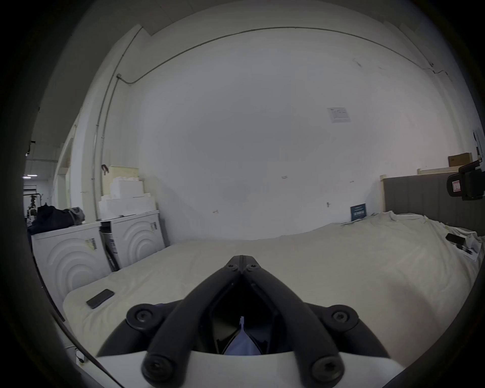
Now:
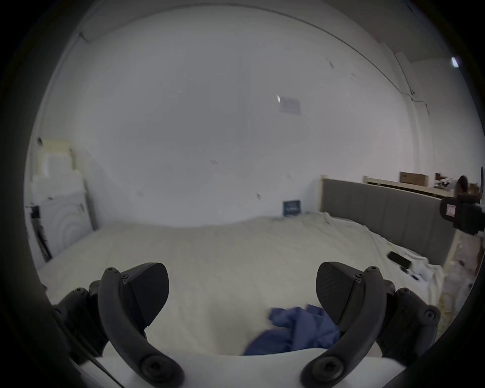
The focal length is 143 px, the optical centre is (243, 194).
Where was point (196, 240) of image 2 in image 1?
[277, 248]
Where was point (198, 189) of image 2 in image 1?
[272, 202]
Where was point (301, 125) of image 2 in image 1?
[353, 130]
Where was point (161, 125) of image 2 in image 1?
[230, 148]
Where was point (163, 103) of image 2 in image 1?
[226, 129]
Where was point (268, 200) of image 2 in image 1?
[336, 207]
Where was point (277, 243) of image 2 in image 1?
[353, 243]
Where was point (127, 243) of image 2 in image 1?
[207, 254]
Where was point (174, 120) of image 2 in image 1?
[241, 143]
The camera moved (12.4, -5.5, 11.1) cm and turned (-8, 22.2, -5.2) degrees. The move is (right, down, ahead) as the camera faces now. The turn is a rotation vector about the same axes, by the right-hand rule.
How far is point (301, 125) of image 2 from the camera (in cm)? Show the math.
In image 1: (353, 130)
Lens distortion: too large to triangulate
Depth by eye: about 114.4 cm
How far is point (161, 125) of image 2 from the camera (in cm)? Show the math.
In image 1: (230, 148)
Lens distortion: too large to triangulate
Depth by eye: about 93.5 cm
